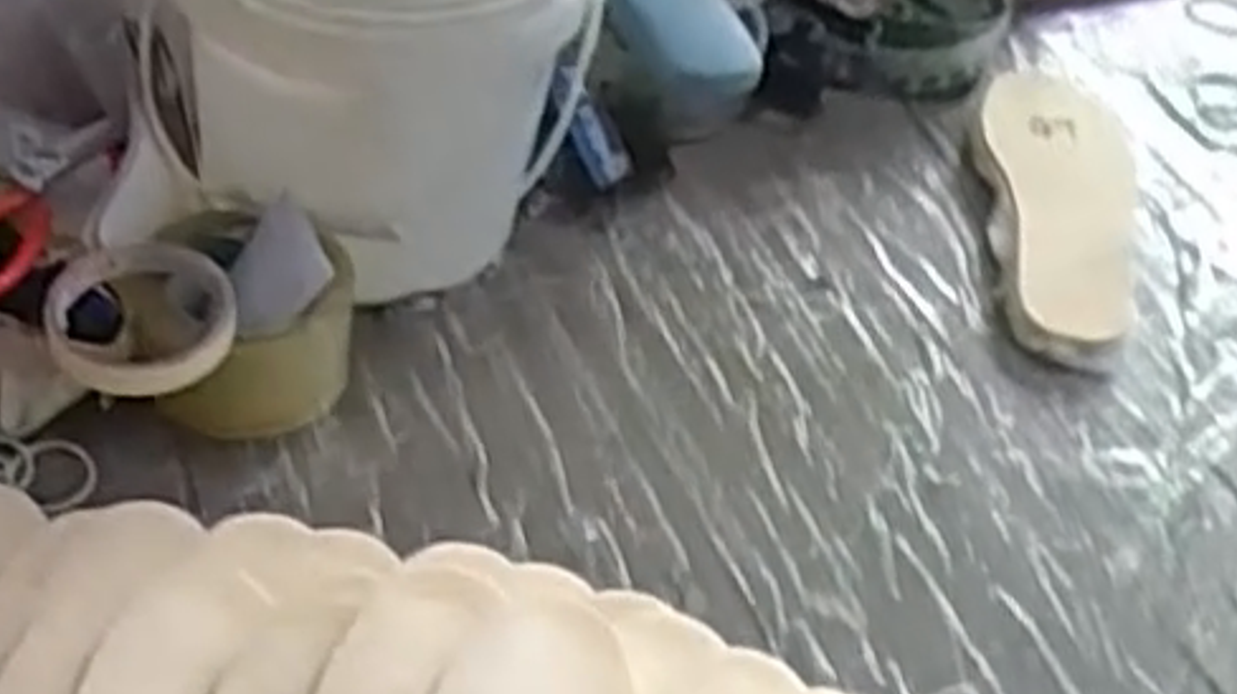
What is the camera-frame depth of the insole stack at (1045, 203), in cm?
98.8
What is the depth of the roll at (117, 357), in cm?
74.6
